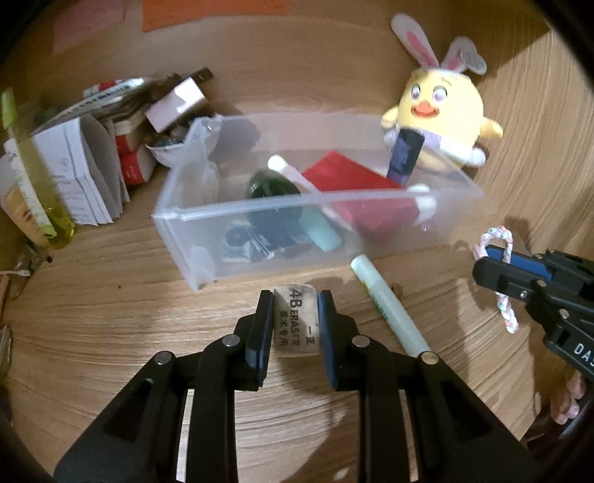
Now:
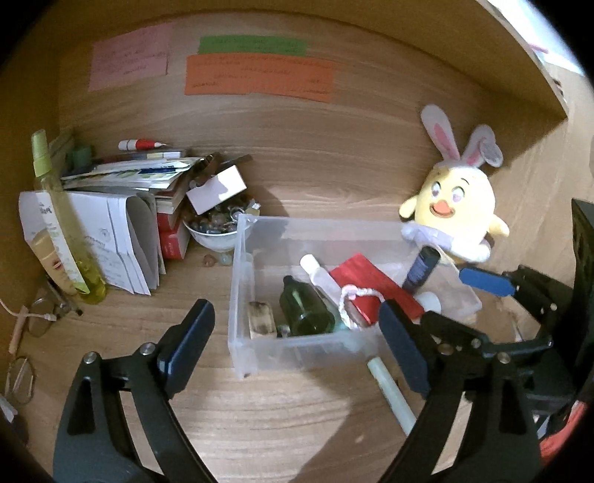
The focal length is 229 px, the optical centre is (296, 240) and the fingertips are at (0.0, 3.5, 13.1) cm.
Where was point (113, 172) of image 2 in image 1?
[73, 110]
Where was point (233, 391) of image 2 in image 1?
[186, 306]
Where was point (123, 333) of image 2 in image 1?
[86, 265]
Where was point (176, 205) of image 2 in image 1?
[134, 125]
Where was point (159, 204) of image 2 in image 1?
[117, 127]
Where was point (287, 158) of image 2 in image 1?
[250, 72]
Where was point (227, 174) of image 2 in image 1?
[183, 87]
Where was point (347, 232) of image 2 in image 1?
[317, 127]
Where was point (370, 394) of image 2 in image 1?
[359, 304]
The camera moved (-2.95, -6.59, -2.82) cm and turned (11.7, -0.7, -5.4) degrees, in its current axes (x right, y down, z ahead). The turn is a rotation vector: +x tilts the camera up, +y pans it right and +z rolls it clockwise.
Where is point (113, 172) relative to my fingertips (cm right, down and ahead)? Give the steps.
In image 1: (73, 110)
Lens distortion: too large to triangulate
Depth by eye ~ 19.4 cm
Right of the camera ~ -21.5 cm
Down from the camera ~ -7.9 cm
Offset = (right, down, depth) - fingertips = (-21.5, -7.9, 19.4) - (0.0, 3.5, 13.1) = (-21.5, -11.4, 6.3) cm
Between the fingers? no
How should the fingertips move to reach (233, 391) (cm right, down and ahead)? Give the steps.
In image 1: (186, 306)
Lens distortion: significant, but it mostly cancels in the depth
Corrected for the turn = (186, 306) rotated by (-11.7, 0.7, 5.4) degrees = (172, 348)
Parallax in x = 172 - 233 = -61 px
Pixels from centre = 172 - 296 = -124 px
Depth = (focal length * move right - pixels from centre * move ahead) / parallax = (229 * (-2.95) - (-124) * (-2.82)) / (-61) = (-675.55 - 349.68) / (-61) = -1025.23 / (-61) = 16.8 cm
Right of the camera ~ -5.8 cm
Down from the camera ~ 13.6 cm
Offset = (right, down, depth) - fingertips = (-5.8, 13.6, 16.8) - (0.0, 3.5, 13.1) = (-5.8, 10.1, 3.7) cm
Between the fingers? no
